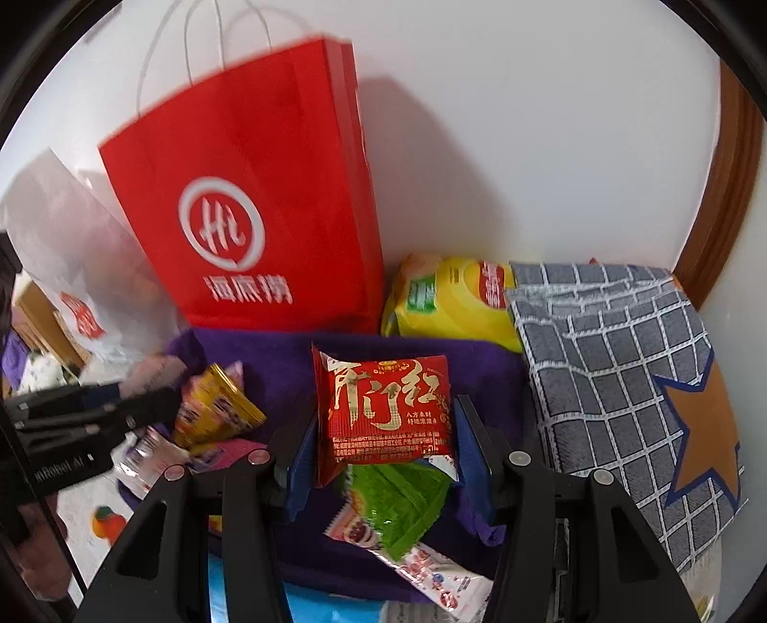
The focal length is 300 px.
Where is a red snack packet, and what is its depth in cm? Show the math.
Position in the image: (382, 411)
Edges: (318, 417), (449, 412)
Size in pixels = √((449 - 318)² + (417 - 412)²) = 131 px
True size ≈ 4.8 cm
Distance from the camera = focal length · true size / size in pixels = 300 · 4.8 / 131 = 11.0 cm
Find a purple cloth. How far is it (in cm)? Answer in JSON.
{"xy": [488, 373], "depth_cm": 23.4}
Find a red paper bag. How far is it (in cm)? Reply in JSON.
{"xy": [243, 189], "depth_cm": 16.9}
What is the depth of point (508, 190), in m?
0.266
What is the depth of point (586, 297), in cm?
24.9
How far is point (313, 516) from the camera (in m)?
0.184
